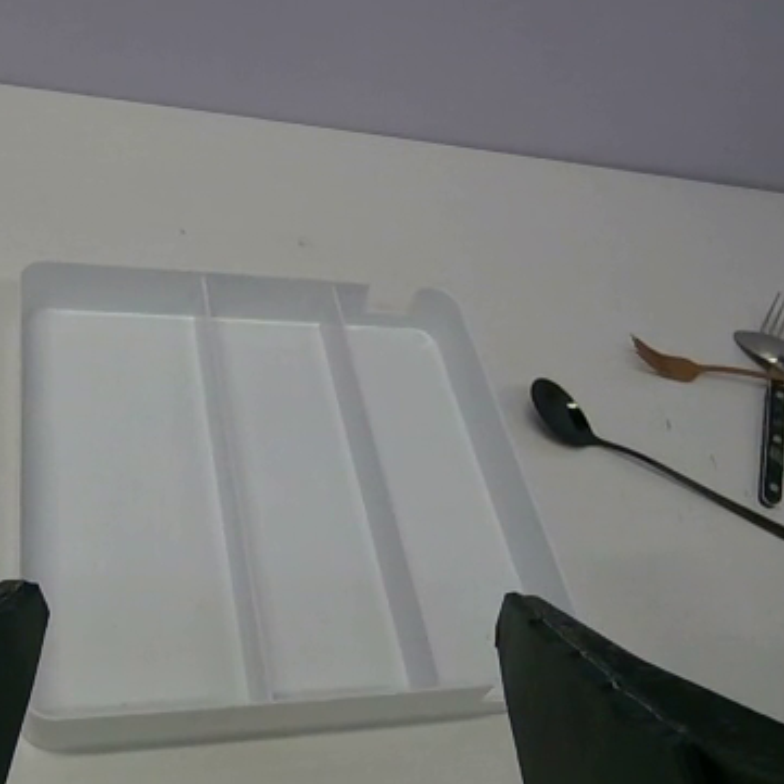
What is the Euclidean distance between the black spoon near [557, 409] and the copper fork near [674, 365]? Give it in cm. Digits only.
13.9

How broad is the tray near [279, 533]? Give it in cm. Digits only.
26.8

Depth reading at the black spoon near [557, 409]? Give it in cm. Digits only.
52.7

From this vantage point, how far off is the tray near [279, 533]? Give it in cm. Digits only.
44.4

